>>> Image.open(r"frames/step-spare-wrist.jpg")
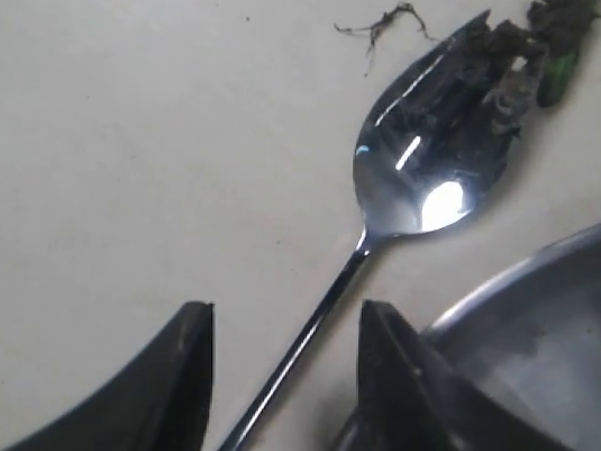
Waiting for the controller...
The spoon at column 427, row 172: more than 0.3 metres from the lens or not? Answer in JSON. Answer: {"result": false}
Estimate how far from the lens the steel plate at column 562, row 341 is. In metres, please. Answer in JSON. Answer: {"result_m": 0.154}
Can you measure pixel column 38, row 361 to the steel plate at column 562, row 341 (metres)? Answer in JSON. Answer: {"result_m": 0.153}
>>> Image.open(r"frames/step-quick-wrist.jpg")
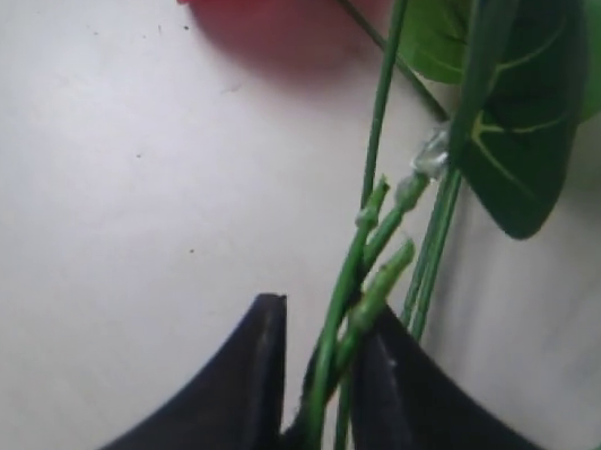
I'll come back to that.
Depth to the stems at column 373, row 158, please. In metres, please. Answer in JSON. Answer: {"result_m": 0.186}
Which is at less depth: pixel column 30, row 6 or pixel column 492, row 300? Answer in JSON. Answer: {"result": "pixel column 492, row 300"}
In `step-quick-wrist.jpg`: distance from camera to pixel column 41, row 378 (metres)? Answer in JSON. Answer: {"result_m": 0.181}
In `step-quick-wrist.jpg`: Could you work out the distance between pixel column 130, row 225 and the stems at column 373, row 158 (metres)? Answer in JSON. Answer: {"result_m": 0.085}
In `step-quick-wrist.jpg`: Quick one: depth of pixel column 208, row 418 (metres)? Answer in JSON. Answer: {"result_m": 0.074}
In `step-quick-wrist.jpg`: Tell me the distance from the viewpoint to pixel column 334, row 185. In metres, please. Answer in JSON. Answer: {"result_m": 0.186}
